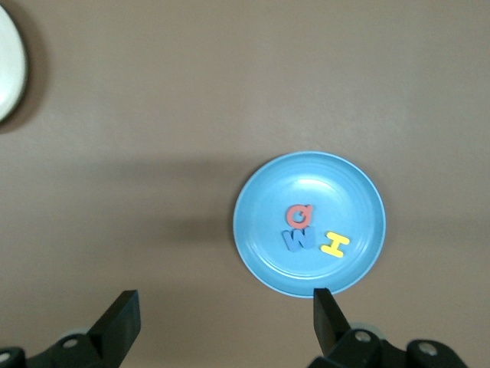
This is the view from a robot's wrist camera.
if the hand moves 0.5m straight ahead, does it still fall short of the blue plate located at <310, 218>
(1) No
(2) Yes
(1) No
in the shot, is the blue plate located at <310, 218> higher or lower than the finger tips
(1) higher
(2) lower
(1) higher
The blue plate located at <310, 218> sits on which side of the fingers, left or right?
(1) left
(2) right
(2) right
